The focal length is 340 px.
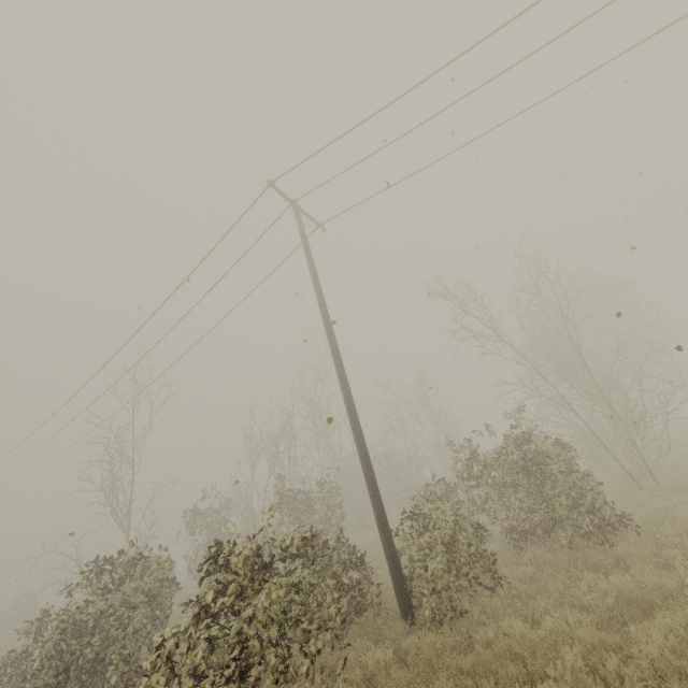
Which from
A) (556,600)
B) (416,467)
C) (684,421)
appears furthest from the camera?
(684,421)

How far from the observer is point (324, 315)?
9898 millimetres

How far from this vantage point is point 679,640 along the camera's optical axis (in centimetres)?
446

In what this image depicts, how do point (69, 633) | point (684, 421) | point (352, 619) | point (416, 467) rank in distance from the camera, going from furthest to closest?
point (684, 421), point (416, 467), point (69, 633), point (352, 619)

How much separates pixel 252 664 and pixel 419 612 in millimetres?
3724

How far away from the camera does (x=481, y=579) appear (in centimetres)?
816

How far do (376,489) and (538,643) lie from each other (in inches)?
148

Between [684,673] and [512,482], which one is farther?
[512,482]

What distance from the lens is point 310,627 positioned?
477 cm

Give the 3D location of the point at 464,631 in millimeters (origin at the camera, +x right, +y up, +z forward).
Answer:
(2170, -5159, 6172)

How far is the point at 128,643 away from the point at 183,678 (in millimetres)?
3764

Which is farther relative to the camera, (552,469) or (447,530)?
(552,469)

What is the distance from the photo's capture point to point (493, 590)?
725 cm

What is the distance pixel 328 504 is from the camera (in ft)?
50.2

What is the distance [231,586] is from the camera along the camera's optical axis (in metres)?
5.07

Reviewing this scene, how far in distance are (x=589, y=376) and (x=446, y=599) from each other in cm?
1162

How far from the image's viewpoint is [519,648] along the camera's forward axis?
5.29 metres

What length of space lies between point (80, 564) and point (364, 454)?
45.3 ft

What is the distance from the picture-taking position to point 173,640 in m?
5.12

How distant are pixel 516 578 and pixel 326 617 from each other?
175 inches

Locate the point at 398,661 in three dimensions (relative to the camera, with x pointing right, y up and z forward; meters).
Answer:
(1.04, -6.10, 6.61)

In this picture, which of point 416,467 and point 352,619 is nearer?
point 352,619

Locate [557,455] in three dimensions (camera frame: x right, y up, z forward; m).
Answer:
(6.11, -3.19, 9.85)
